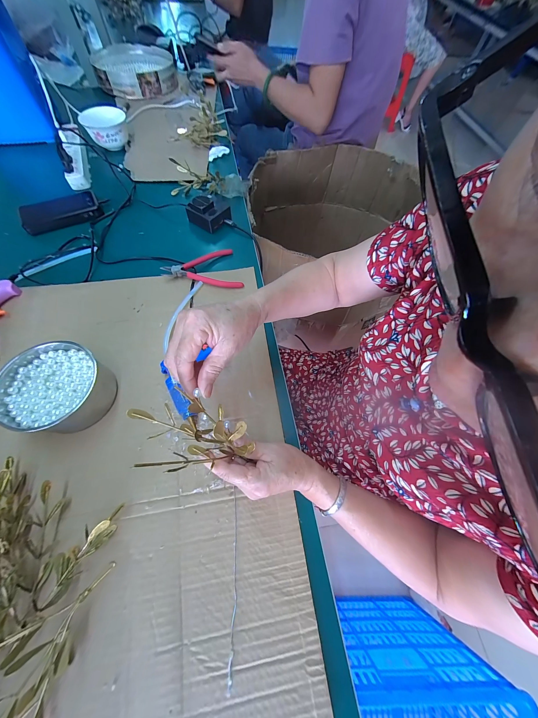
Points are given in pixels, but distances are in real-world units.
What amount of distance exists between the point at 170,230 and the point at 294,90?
2.095 feet

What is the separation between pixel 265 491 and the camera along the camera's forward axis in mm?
249

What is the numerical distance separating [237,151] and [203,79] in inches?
11.60

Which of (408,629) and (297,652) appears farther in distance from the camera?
(408,629)

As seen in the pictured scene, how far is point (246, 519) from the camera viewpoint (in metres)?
0.297

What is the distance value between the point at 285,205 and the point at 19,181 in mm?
874

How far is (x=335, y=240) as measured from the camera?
106.6cm

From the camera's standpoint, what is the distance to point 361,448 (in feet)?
1.170

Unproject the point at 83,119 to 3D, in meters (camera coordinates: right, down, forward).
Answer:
(-0.524, -0.675, 0.645)

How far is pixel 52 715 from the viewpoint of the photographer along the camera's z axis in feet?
0.726

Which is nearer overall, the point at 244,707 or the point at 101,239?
the point at 244,707

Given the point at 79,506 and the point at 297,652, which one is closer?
the point at 297,652

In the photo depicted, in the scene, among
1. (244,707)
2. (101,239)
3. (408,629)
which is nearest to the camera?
(244,707)

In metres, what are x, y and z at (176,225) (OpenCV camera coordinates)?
(-0.221, -0.317, 0.543)

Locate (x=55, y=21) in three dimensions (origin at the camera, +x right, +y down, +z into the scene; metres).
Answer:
(-0.989, -1.567, 1.061)

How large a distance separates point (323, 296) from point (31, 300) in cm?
53.2

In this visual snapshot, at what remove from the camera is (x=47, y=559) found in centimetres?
26.9

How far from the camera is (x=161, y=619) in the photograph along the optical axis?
25.1 centimetres

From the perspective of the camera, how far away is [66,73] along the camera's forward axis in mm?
1008

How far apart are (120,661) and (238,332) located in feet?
1.198

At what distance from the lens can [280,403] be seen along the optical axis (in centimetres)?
37.0

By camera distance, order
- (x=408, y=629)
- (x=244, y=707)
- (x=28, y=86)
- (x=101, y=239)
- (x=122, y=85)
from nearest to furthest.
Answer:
(x=244, y=707), (x=101, y=239), (x=28, y=86), (x=408, y=629), (x=122, y=85)

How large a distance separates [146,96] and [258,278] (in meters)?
1.002
